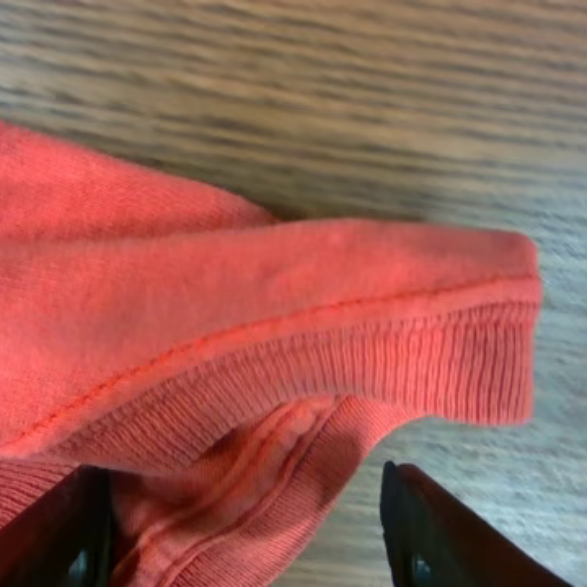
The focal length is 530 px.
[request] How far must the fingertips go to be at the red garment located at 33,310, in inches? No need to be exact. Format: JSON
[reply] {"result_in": 2}
